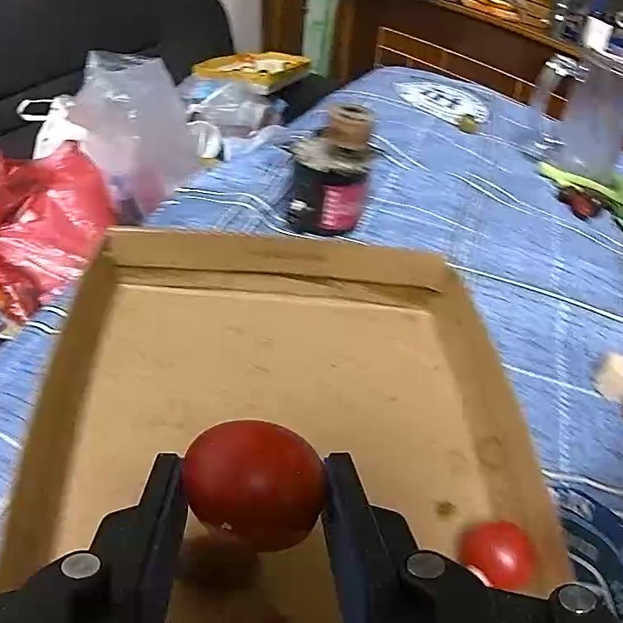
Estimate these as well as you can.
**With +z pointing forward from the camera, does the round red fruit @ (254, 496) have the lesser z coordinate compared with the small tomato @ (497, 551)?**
Yes

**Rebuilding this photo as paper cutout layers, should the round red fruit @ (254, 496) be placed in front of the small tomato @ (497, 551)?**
Yes

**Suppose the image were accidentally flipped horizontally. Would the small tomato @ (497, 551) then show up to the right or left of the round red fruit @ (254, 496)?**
Left

